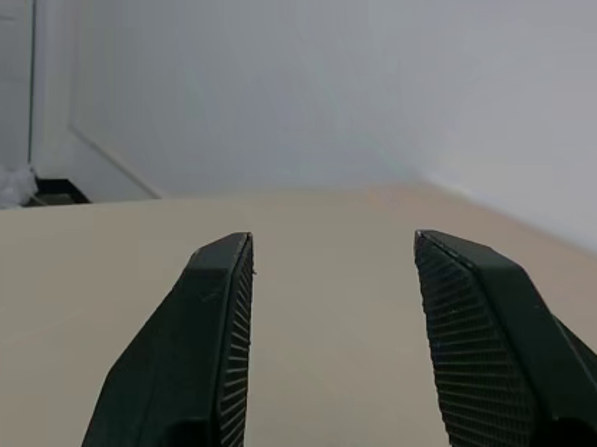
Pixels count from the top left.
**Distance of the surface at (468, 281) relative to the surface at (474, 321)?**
about 0.5 centimetres

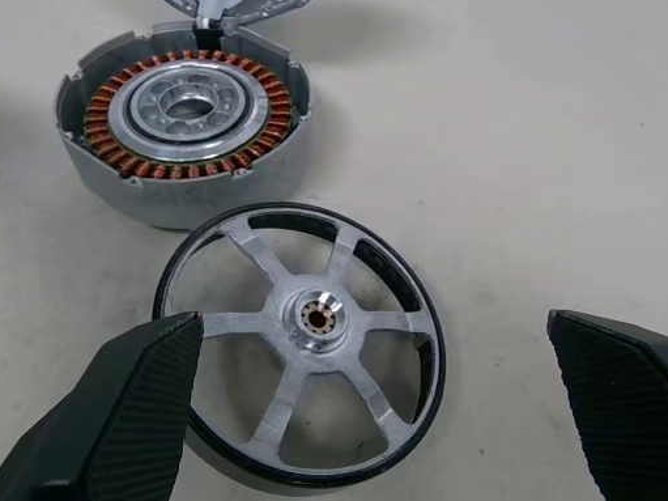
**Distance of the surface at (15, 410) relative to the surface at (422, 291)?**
about 12.7 centimetres

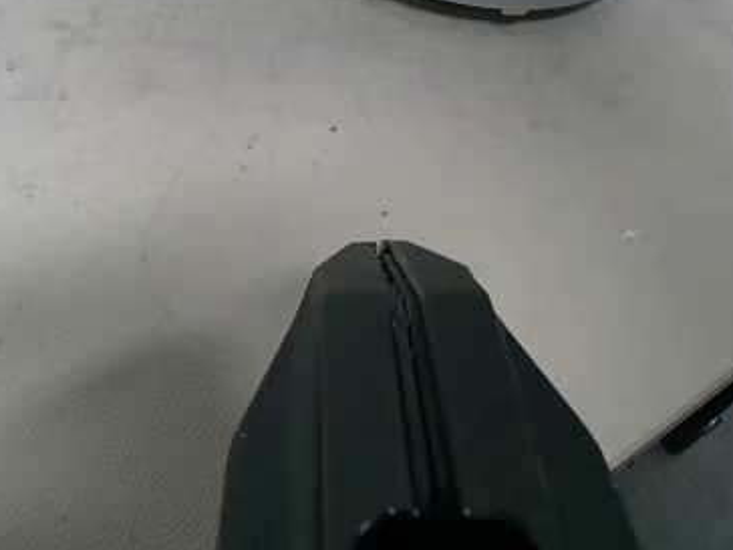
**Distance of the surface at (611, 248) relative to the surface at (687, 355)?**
about 2.3 centimetres

